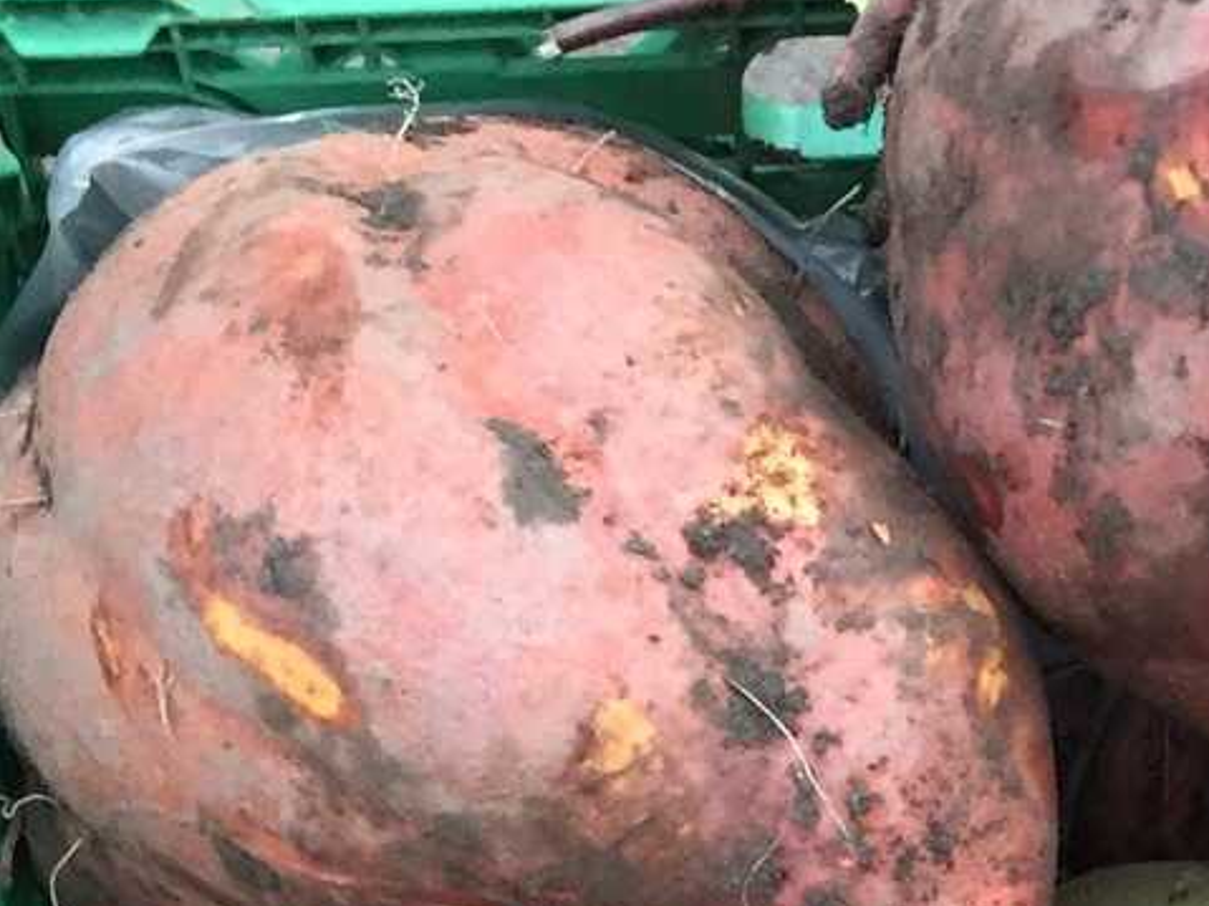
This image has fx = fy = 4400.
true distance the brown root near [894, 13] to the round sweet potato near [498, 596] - 13.0 cm
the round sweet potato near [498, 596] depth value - 67.6 cm
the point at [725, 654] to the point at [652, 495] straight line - 2.7 cm
